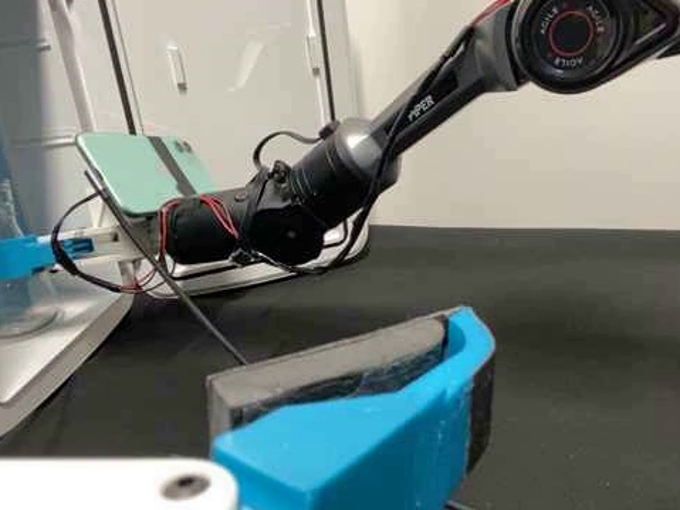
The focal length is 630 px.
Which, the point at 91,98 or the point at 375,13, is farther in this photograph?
the point at 375,13

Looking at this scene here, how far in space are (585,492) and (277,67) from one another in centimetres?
49.6

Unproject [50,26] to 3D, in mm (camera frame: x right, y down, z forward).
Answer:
(-257, -204, 594)

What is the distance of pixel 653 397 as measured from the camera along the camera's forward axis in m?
0.444

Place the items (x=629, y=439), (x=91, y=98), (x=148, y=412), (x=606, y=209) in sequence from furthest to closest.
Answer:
(x=606, y=209), (x=91, y=98), (x=148, y=412), (x=629, y=439)

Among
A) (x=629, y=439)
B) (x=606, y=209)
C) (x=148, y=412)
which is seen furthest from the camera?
(x=606, y=209)

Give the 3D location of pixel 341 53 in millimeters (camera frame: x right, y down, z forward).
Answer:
(2, -216, 686)

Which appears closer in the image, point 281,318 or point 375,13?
point 281,318

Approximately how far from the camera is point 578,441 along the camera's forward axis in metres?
0.411

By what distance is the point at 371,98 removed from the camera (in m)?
0.793

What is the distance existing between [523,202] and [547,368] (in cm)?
32.9

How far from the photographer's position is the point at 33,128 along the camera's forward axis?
2.025 feet

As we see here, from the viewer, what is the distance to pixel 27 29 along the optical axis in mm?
593

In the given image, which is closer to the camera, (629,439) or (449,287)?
(629,439)

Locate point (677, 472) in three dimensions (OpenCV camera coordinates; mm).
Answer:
(204, 131, 374)

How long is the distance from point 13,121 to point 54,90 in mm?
48

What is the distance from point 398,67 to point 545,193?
0.774 feet

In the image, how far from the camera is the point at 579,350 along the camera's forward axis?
0.512 meters

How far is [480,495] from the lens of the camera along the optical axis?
1.235 ft

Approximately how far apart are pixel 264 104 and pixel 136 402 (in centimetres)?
32.6

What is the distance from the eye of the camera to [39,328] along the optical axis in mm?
597

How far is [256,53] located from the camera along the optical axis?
25.93 inches

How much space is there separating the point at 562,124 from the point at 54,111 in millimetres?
534
